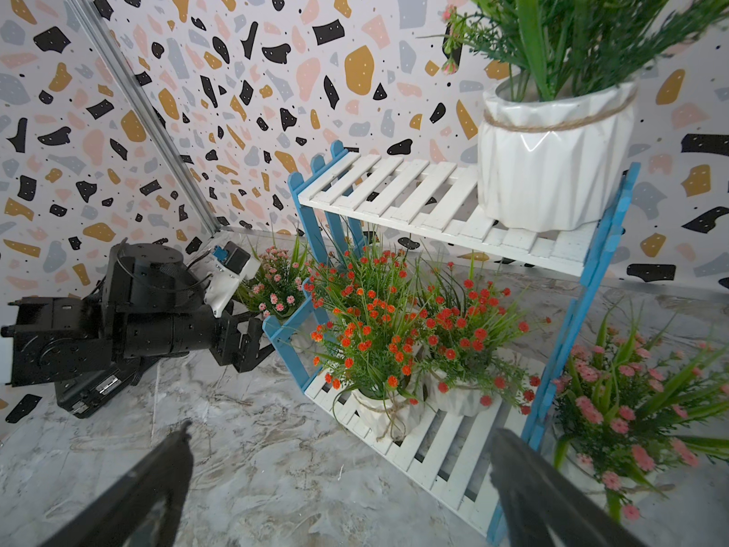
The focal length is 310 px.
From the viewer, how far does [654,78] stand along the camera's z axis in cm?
38.0

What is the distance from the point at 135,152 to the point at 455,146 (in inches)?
29.40

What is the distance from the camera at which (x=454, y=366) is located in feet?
1.063

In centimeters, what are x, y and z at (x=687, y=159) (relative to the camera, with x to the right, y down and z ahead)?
(40.6, -13.4, 41.7)

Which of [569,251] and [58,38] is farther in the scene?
[58,38]

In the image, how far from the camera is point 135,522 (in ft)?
0.220

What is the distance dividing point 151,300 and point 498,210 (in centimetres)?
34.7

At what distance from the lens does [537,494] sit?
7.8 cm

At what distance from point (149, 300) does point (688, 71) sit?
0.640 meters

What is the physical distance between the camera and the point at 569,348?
10.09 inches

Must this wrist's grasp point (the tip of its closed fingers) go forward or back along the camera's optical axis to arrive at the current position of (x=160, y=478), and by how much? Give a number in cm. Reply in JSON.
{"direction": "back", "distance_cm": 2.0}

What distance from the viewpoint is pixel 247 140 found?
0.668 m

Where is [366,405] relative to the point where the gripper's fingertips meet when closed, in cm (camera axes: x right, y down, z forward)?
(0.7, 9.2, 26.2)

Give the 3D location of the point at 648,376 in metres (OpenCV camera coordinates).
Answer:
(0.230, 0.078, 0.268)

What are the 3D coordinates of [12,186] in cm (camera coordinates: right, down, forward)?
(-68.0, -15.6, 53.9)

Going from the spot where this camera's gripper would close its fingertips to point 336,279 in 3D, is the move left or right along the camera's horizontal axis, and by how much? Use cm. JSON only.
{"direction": "left", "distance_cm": 3.0}

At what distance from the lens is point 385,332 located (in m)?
0.335

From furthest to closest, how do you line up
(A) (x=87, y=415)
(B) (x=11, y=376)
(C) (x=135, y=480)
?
(A) (x=87, y=415), (B) (x=11, y=376), (C) (x=135, y=480)

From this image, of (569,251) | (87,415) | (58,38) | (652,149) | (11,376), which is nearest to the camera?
(569,251)

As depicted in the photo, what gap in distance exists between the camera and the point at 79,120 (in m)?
0.610

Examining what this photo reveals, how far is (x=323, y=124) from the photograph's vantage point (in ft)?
1.893

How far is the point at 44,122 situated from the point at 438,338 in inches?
32.77

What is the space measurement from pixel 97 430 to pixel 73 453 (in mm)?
41

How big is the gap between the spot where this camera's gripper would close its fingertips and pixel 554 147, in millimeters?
193

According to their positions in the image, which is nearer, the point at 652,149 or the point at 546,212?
the point at 546,212

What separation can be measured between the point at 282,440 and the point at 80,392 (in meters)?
0.374

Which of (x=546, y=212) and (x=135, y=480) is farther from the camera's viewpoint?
(x=546, y=212)
